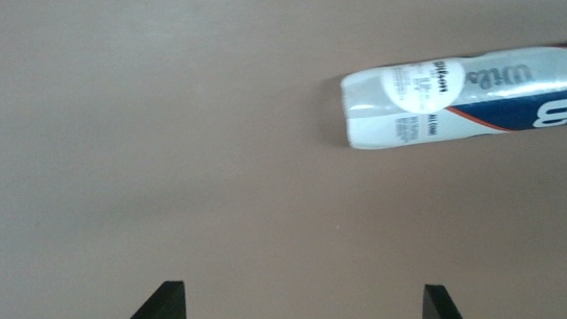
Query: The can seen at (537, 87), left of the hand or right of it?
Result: right
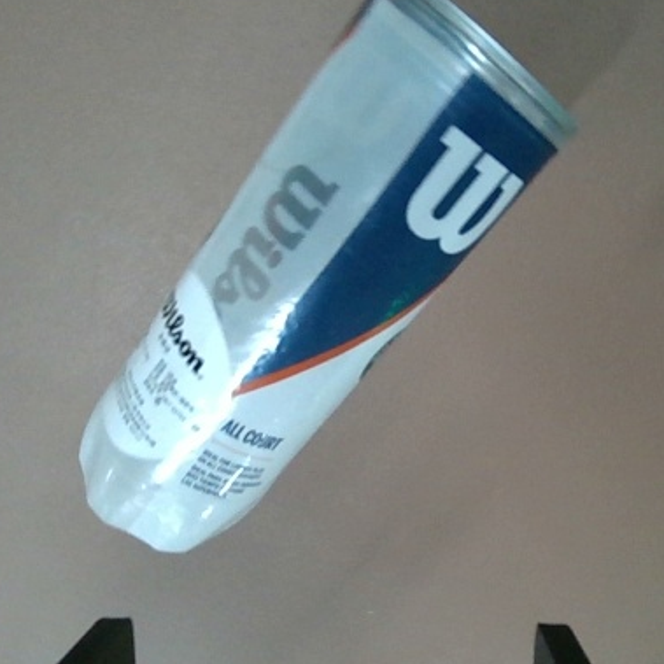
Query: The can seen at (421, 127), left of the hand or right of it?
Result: right
